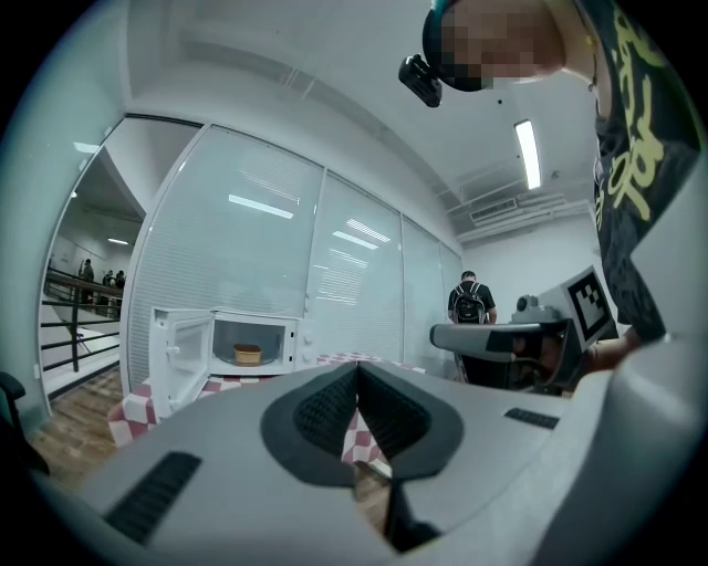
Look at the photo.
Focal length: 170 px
Let me know the depth of the spot at pixel (419, 265). Report lengths in meters. 2.10 m
camera to the spot at pixel (440, 248) distance pls
Report lengths in meters. 2.60 m
What's the distance to the spot at pixel (422, 233) from the camera position? Report lengths in meters. 2.27 m
what depth is the spot at pixel (284, 156) at
Report lengths in meters. 1.17 m
